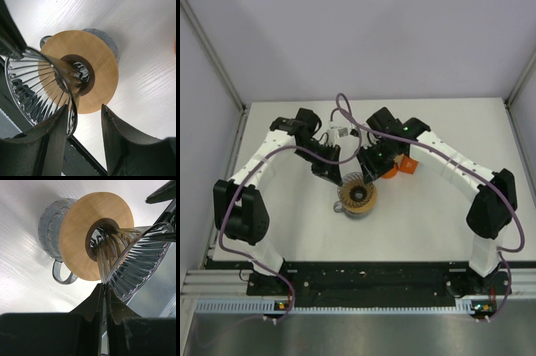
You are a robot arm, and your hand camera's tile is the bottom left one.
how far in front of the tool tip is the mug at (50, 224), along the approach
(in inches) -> ~5.0 inches
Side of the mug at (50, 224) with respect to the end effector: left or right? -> left
